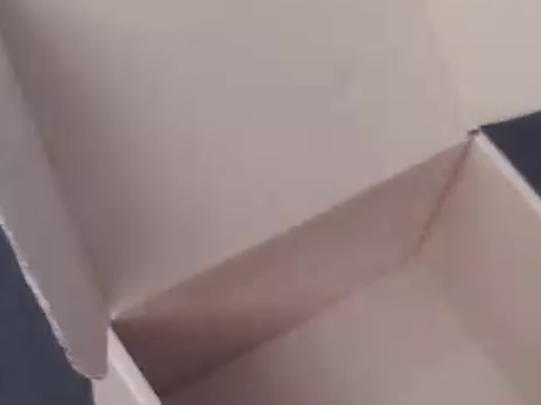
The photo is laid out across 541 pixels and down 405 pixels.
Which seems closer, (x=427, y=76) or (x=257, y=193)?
(x=257, y=193)

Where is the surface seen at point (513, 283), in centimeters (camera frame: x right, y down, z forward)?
(10.2, 3.4, 37.2)

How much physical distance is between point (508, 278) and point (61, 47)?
0.207 metres

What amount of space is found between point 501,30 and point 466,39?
0.050 ft

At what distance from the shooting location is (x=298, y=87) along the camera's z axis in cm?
31.7

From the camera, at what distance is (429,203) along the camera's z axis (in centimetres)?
38.5

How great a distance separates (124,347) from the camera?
31.1 cm

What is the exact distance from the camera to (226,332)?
0.357 meters

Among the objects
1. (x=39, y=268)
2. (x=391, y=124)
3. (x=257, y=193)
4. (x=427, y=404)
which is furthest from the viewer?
(x=427, y=404)

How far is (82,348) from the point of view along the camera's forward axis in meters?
0.216

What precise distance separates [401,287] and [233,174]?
0.140 m

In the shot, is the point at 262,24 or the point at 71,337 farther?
the point at 262,24

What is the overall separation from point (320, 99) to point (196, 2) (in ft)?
0.188

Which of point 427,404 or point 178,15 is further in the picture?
point 427,404

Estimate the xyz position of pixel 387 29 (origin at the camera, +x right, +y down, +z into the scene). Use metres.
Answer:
(0.044, -0.063, 0.333)

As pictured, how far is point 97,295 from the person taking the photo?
273 mm

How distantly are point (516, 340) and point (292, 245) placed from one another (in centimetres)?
12.0

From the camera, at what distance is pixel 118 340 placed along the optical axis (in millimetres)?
285

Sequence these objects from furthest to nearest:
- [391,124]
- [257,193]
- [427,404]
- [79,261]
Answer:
[427,404] → [391,124] → [257,193] → [79,261]

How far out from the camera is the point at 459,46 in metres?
0.341

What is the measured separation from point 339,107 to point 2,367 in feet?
0.564

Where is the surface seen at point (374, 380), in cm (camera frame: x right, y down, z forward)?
(4.5, 7.6, 38.8)

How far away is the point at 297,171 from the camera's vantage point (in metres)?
0.319
